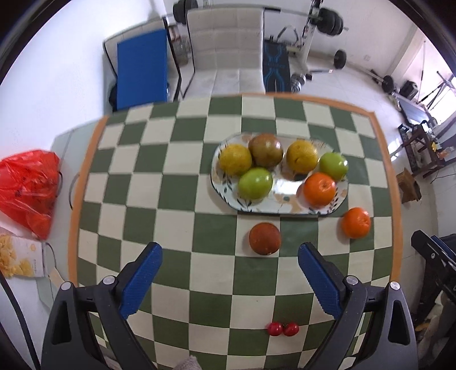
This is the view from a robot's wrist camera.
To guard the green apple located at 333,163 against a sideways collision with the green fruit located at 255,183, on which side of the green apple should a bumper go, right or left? Left.
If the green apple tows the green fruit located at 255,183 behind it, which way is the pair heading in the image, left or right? Right.
